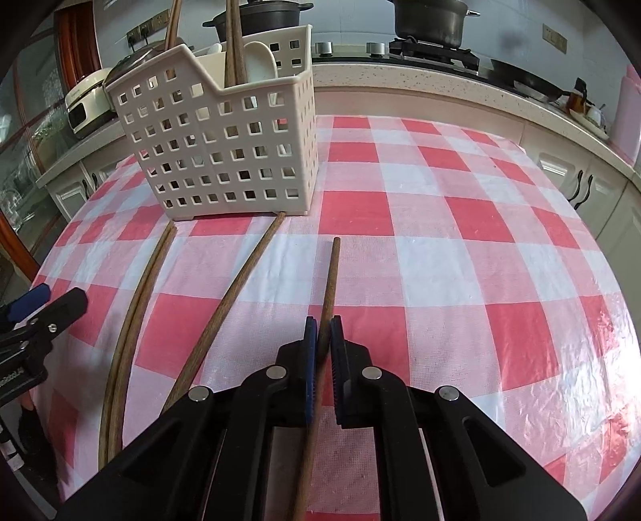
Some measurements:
### How far off is point (218, 78) from whoever took this picture? Roughly is fine. Write numbers in words.
Five inches.

### Quick one: depth of point (430, 80)? Roughly is fine. Write numbers in words.
Eleven inches.

### Determine the distance from point (277, 193) to point (430, 80). Roughly is fine. Write numbers in words.
Thirteen inches.

### how far is it point (441, 99) to point (281, 148)
Roughly is fine. Write numbers in words.
Fourteen inches.

